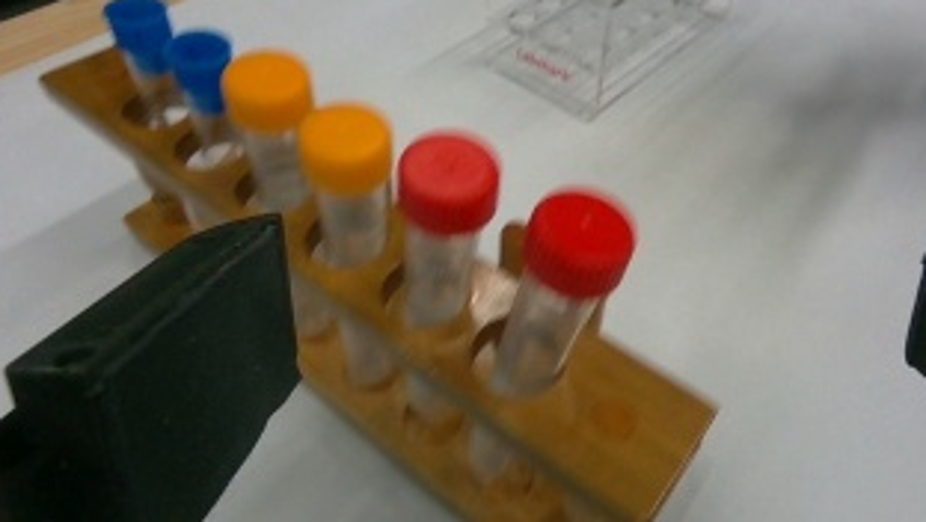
dist the red cap at x=449, y=173 to the blue cap at x=197, y=51: 3.8 inches
the red cap at x=449, y=173 span across: 0.8 inches
sensor-to-blue cap at x=197, y=51 distance: 6.9 inches
